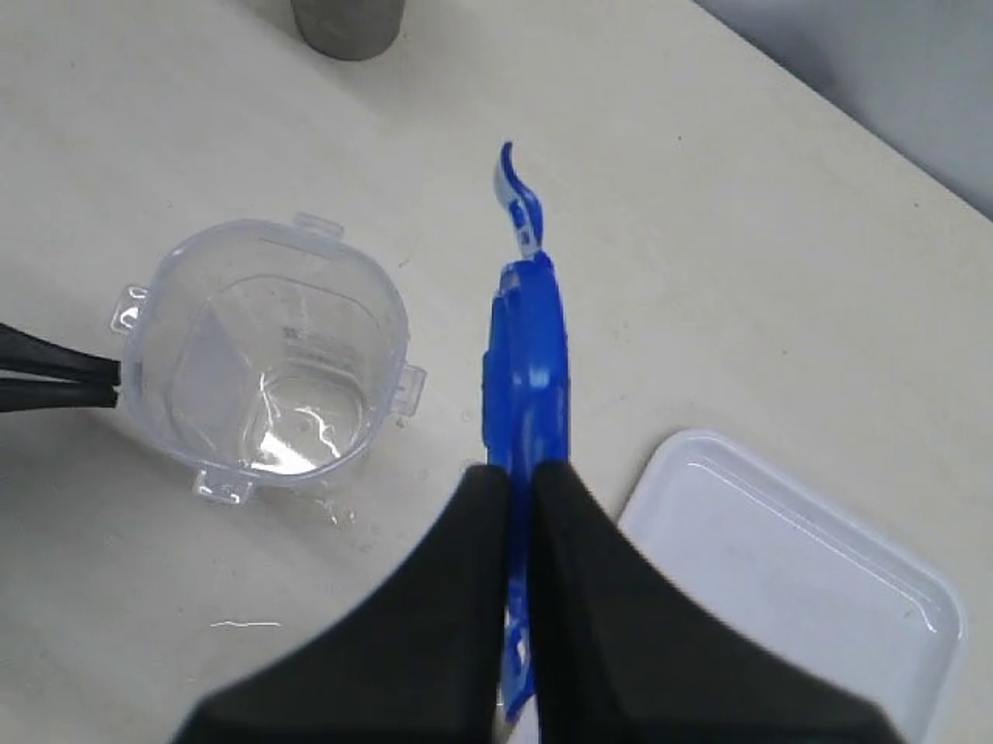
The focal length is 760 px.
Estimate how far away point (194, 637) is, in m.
0.348
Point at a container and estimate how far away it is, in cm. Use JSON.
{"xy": [267, 371], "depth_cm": 36.8}
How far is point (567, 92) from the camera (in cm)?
46.6
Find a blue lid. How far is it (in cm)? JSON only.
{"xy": [525, 363], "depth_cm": 12.4}
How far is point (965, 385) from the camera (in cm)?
46.3
